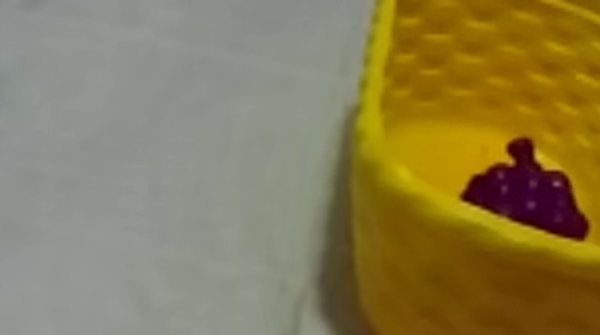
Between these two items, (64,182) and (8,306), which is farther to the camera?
(64,182)

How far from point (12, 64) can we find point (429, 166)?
25.7 centimetres

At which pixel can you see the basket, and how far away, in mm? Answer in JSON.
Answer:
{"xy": [505, 308], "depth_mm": 271}

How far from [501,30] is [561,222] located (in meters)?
0.131

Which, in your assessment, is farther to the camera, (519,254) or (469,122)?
(469,122)

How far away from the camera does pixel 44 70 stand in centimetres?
44.7

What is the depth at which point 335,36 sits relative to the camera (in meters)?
0.522

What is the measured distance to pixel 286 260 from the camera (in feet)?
1.195

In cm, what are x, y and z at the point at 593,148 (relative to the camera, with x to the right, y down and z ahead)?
(17.3, -1.3, 43.7)

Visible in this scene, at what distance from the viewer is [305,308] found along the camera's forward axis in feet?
1.126

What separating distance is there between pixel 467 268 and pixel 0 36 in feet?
1.136

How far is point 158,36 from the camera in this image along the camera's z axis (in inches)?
19.29

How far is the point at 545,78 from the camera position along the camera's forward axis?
43.9 cm

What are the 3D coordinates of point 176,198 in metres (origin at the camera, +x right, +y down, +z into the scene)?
(-0.062, 0.015, 0.384)

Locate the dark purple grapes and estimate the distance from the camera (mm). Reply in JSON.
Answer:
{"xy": [529, 190], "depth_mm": 360}

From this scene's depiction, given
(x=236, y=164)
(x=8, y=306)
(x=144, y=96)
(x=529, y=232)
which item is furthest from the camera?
(x=144, y=96)

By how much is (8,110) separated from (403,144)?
0.226 meters

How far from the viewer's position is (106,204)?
374 millimetres

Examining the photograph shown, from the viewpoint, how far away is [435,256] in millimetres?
267
